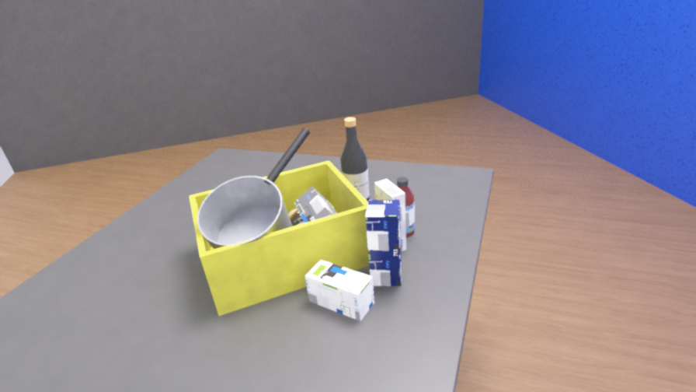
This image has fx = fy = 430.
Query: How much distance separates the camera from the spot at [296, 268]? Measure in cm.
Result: Close to 101.9 centimeters.
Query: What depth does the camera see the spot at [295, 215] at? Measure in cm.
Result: Roughly 120.9 centimeters.
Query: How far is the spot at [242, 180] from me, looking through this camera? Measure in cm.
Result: It's about 106.9 centimeters away.
